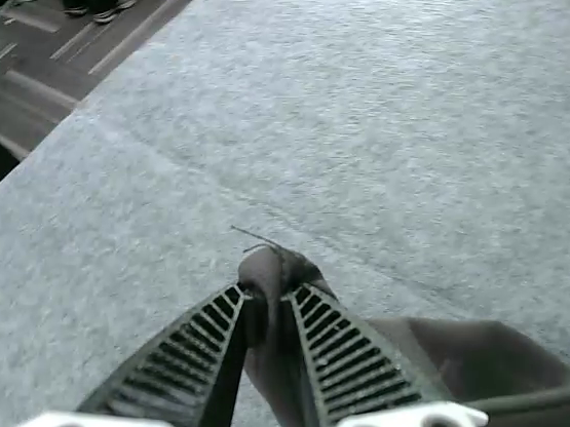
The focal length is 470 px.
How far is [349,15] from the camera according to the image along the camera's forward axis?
16.67 inches

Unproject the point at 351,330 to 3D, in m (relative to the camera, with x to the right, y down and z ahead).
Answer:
(0.015, 0.025, 0.103)

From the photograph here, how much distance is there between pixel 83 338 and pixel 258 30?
0.997 ft

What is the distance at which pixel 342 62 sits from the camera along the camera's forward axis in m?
0.394

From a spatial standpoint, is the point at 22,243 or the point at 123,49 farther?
the point at 123,49

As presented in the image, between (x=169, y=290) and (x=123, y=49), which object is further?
(x=123, y=49)

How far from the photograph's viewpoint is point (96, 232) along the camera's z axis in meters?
0.351

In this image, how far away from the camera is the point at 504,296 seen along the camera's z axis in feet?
0.878

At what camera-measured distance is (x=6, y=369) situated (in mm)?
306

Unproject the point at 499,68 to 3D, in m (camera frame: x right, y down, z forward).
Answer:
(0.164, -0.111, 0.356)

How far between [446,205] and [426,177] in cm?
2.6

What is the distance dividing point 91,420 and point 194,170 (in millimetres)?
298

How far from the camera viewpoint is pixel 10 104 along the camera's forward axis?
5.501 feet

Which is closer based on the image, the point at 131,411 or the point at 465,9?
the point at 131,411

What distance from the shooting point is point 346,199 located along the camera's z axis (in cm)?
32.2

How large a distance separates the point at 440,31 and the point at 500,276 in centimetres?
22.2

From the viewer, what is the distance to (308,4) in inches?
17.46

